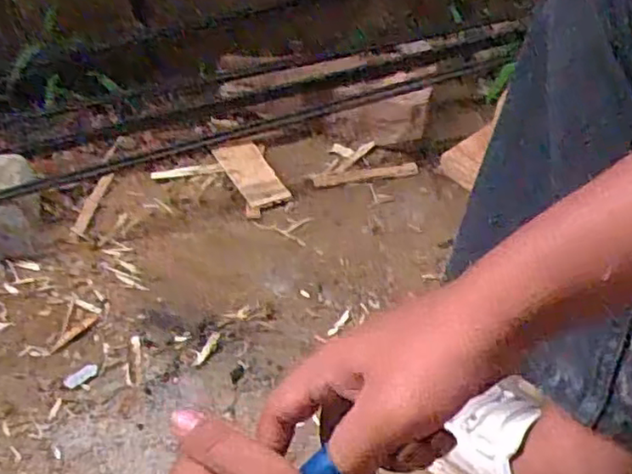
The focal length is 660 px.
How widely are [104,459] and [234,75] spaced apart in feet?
1.704

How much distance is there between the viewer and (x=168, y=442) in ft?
2.018

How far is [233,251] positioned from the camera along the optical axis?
773mm

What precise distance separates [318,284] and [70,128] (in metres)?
0.407

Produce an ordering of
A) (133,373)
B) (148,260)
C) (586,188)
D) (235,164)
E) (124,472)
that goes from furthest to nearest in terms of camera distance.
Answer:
(235,164) → (148,260) → (133,373) → (124,472) → (586,188)

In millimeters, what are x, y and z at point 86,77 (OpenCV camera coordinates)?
(-327, -227, 942)

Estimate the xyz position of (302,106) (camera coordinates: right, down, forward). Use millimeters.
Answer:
(-17, -171, 869)

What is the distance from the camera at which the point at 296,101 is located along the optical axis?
34.29 inches

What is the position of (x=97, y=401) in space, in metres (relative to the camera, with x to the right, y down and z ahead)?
(-0.214, 0.161, 0.647)

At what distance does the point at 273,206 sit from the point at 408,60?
0.286 metres

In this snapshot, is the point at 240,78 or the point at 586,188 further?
the point at 240,78

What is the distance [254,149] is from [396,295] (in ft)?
0.931

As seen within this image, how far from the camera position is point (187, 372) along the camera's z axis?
2.180 ft

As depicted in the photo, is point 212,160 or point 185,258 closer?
point 185,258

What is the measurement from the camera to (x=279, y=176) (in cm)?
85.0

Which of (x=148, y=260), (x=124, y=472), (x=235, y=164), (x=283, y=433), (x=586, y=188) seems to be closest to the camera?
(x=586, y=188)

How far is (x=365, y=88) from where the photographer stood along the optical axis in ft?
2.793

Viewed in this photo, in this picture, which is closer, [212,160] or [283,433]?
[283,433]

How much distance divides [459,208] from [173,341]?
1.229 feet

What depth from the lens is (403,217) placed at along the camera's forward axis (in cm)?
78.8

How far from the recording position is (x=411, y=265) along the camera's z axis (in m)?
0.756

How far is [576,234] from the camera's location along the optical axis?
29.7 cm

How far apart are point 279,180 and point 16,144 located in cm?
34.3
